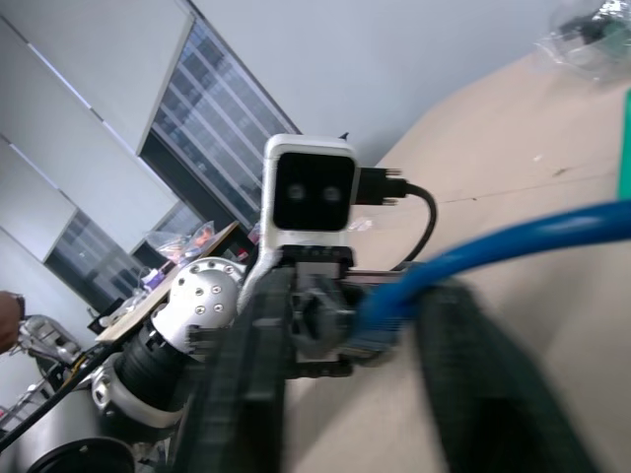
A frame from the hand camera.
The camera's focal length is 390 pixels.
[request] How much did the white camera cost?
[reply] The photo can't show what the camera cost, so I can't tell.
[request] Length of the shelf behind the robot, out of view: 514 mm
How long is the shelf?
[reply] 514 mm
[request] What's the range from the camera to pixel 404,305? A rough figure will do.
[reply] 84 millimeters.
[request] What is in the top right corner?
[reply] It is a crumpled clear plastic bag with something dark inside.
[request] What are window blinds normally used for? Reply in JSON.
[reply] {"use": "blocking or controlling sunlight and giving privacy"}
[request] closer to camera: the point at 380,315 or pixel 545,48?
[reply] The point at 380,315.
